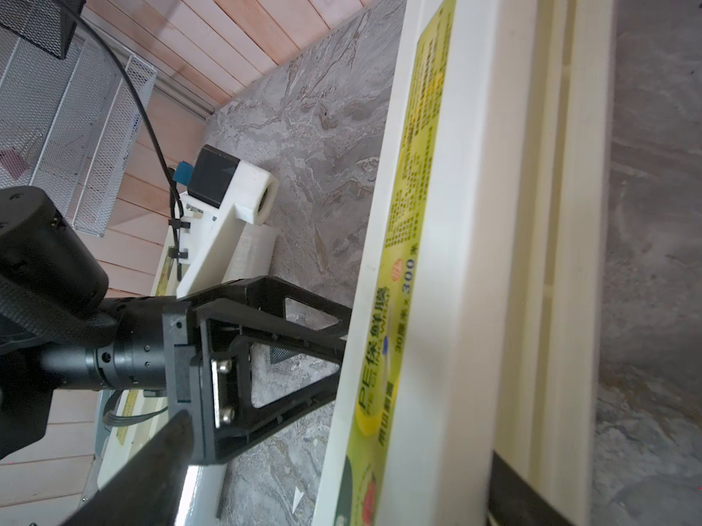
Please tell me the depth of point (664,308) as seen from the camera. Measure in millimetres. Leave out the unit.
152
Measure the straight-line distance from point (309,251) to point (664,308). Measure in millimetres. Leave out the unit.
252
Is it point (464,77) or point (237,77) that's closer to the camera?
point (464,77)
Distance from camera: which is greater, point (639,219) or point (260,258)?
point (260,258)
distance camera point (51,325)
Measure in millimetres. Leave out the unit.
125
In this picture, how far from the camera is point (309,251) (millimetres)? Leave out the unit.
317
